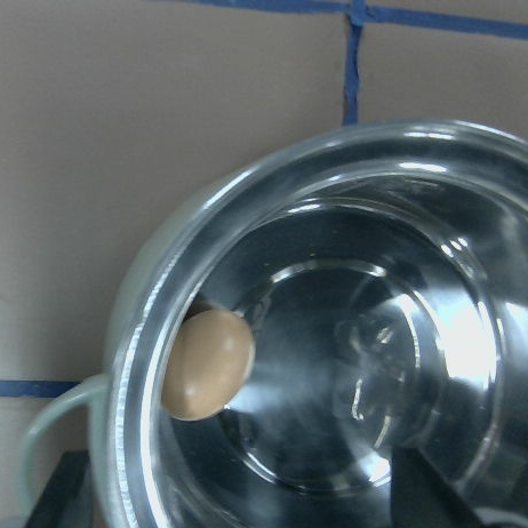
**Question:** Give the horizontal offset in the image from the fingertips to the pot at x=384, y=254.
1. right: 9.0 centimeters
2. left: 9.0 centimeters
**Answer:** 1.

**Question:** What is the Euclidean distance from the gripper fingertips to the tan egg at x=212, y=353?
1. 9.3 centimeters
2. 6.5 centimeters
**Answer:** 1.

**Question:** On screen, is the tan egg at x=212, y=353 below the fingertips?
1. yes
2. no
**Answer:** 2.

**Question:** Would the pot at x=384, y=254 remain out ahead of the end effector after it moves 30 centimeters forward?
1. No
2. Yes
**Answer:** 1.

